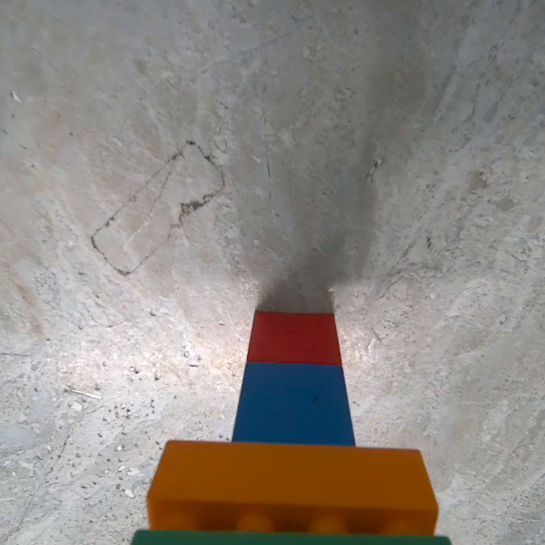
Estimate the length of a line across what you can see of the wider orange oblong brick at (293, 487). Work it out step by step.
True size ≈ 6.2 cm
Opposite edges: (152, 485), (432, 490)
Size in pixels = √((432 - 152)² + (490 - 485)²) = 280 px
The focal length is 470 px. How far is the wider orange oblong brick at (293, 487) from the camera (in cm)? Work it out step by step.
Distance = focal length · true size / size in pixels = 470 · 6.2 / 280 = 10.4 cm
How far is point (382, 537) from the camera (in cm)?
9.0
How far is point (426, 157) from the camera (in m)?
0.16
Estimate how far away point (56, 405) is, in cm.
20.6
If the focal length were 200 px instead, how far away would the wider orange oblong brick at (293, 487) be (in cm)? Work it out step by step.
Distance = focal length · true size / size in pixels = 200 · 6.2 / 280 = 4.4 cm
